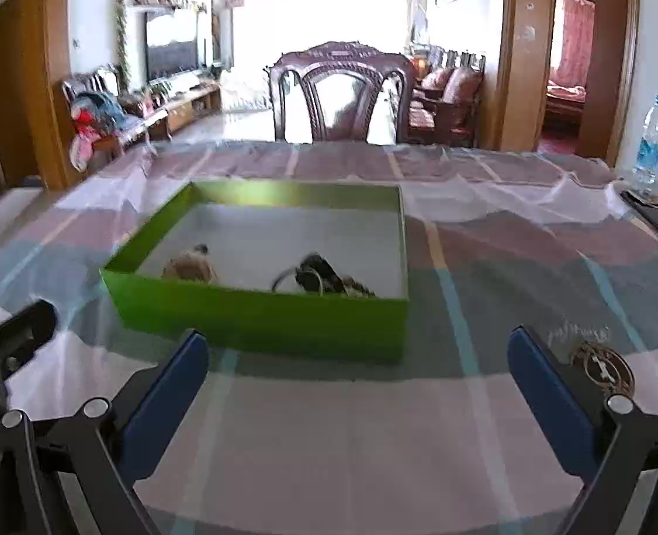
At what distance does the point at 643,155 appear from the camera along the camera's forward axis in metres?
0.60

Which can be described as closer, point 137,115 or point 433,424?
point 433,424

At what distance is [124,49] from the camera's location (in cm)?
292.7

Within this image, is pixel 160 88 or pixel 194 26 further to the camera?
pixel 194 26

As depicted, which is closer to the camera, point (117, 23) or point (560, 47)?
point (117, 23)

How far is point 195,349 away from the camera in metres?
0.11

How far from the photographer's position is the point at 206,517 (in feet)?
0.61

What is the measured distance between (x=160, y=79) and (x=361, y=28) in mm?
3110

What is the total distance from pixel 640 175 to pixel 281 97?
3.454 feet

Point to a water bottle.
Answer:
(648, 139)

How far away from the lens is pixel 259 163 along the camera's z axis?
69.1cm

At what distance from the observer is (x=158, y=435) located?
0.08 meters

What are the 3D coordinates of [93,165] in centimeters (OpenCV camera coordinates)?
(-229.5, -89.5, 282.9)

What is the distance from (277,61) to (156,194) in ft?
2.10

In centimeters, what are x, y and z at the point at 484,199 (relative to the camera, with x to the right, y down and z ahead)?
(24.6, -10.6, 52.7)

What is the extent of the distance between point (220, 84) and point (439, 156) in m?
4.82

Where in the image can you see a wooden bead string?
(353, 287)

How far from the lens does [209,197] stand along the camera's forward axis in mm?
453

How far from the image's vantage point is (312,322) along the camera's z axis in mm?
275

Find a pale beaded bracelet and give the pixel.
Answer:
(187, 266)

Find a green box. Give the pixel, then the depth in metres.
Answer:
(260,311), 0.276 metres
